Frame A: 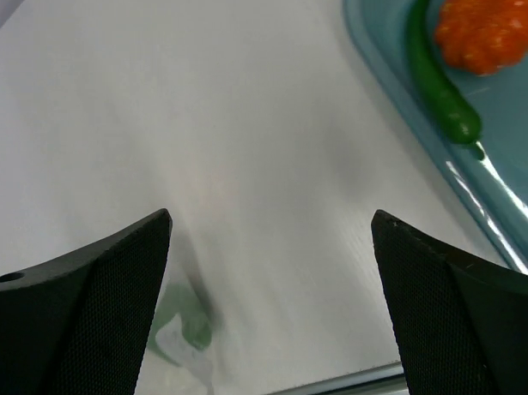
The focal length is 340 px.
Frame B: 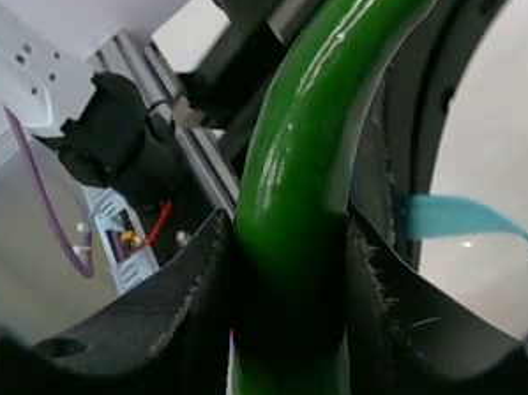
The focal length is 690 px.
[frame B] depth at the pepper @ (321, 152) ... 5.3 inches
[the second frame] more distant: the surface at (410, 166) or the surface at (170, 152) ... the surface at (170, 152)
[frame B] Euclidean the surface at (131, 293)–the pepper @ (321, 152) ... 2.0 inches
